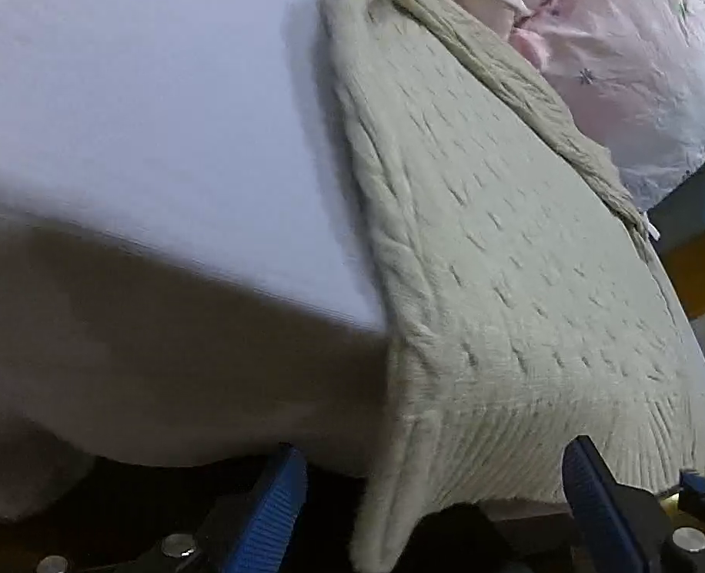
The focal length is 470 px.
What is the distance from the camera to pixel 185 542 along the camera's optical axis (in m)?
0.074

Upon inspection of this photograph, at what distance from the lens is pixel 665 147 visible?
0.608m

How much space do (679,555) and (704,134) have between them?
0.812 metres

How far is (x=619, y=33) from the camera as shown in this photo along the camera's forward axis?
48.9 centimetres

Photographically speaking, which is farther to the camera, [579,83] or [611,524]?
[579,83]

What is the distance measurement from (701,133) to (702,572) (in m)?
0.804

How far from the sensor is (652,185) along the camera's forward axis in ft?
2.199

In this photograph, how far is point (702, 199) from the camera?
1593mm

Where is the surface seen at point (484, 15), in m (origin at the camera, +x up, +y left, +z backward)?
(0.302, -0.130, -0.447)

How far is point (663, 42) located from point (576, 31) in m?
0.142

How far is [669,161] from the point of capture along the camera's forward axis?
2.068 feet

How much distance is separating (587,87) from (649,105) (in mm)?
113

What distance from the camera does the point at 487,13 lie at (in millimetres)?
445

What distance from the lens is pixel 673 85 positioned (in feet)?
1.743

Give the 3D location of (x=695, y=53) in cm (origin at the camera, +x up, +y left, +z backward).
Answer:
(37.1, -48.8, -51.2)

